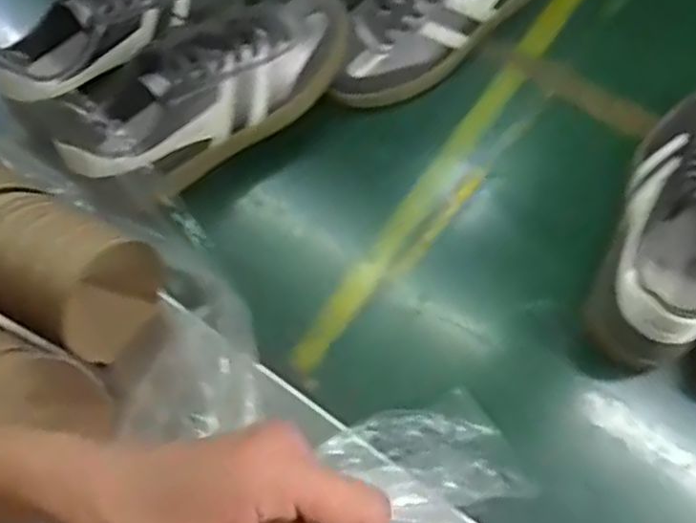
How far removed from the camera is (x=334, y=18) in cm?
63.0

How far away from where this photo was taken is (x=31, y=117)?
576mm

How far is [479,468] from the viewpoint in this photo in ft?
1.663

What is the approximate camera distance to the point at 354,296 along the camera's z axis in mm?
613

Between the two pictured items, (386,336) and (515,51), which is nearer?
(386,336)

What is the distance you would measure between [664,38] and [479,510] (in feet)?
1.652

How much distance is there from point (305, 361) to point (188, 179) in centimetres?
18.8

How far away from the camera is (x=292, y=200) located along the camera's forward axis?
676 millimetres

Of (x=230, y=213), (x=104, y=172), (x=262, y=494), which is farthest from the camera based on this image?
(x=230, y=213)

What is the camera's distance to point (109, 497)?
9.85 inches

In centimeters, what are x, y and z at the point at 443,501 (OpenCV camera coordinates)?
(6.5, 16.4, 49.1)

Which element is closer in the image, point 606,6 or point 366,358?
point 366,358

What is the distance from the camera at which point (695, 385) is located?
589 millimetres

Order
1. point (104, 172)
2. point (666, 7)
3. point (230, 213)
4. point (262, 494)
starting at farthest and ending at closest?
point (666, 7)
point (230, 213)
point (104, 172)
point (262, 494)

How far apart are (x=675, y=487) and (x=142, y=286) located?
0.426m

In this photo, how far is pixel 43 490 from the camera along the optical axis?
0.260 meters

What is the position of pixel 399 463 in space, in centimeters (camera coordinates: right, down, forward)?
(3.6, 14.5, 51.4)

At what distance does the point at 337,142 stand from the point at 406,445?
0.941 feet

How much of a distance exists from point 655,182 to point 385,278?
0.230 meters

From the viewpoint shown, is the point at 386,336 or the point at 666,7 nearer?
the point at 386,336

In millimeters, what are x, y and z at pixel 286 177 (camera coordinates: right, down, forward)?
(-58, -79, 666)

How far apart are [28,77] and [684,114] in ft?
1.854

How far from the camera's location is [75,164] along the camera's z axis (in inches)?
21.99
